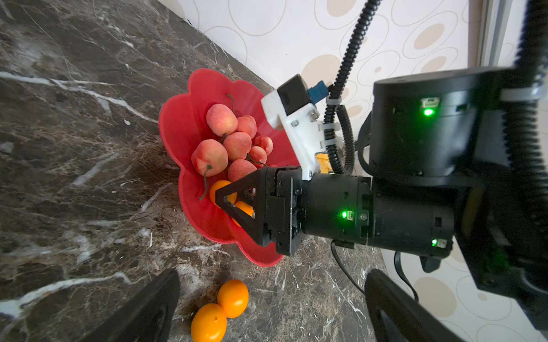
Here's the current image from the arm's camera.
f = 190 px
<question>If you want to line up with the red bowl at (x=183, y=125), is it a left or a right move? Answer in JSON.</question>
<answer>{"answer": "left"}</answer>
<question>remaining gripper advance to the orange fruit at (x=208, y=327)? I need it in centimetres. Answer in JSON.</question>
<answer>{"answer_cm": 3.2}</answer>
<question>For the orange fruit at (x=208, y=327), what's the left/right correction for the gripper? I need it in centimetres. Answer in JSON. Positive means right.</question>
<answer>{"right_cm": -5.6}</answer>
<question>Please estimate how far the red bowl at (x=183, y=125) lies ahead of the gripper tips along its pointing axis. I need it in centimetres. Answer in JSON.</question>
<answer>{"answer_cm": 15.6}</answer>
